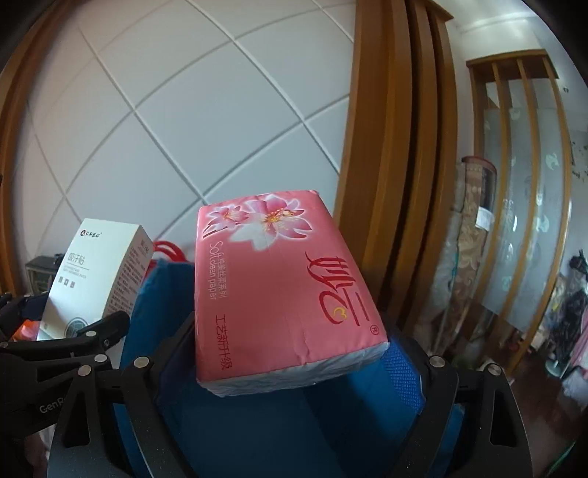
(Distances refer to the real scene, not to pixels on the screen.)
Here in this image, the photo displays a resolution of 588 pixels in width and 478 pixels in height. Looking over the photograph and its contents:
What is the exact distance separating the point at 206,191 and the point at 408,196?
67.9 cm

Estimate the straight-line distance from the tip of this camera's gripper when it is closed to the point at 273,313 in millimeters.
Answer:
40

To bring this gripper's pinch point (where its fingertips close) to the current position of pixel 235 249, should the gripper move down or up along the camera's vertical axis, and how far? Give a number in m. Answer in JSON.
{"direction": "up", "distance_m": 0.038}

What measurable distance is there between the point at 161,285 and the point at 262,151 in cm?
49.9

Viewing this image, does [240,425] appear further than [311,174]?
No

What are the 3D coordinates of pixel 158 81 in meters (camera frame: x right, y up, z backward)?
(-0.441, 0.573, -0.502)

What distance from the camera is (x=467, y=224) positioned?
79.3cm

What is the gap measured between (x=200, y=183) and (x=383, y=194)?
575mm

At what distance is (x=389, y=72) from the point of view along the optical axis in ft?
1.812

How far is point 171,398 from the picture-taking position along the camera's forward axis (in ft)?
0.217

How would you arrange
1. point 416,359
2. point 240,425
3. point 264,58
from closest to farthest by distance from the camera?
1. point 416,359
2. point 240,425
3. point 264,58

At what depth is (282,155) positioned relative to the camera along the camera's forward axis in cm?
69.1

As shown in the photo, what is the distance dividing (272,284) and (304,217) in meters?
0.047

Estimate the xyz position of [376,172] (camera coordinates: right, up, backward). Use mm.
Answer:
(281, 253, -662)

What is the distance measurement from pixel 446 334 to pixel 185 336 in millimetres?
1219

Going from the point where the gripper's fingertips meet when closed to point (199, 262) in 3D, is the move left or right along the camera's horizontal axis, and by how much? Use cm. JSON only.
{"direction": "left", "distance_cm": 4.7}

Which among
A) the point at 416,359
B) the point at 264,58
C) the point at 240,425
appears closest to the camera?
the point at 416,359

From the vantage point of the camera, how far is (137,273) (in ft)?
0.482

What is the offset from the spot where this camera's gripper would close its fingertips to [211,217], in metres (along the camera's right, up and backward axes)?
(-0.049, 0.057, -0.003)

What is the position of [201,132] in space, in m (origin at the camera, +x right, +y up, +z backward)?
(-0.280, 0.377, -0.606)

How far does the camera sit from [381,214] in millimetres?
663

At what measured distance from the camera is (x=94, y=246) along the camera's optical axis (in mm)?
131

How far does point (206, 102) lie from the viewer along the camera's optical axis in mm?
577

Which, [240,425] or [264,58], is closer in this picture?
[240,425]

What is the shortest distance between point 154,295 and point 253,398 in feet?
1.121

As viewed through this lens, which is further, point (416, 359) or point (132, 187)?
point (132, 187)

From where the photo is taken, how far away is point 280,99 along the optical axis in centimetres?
62.8
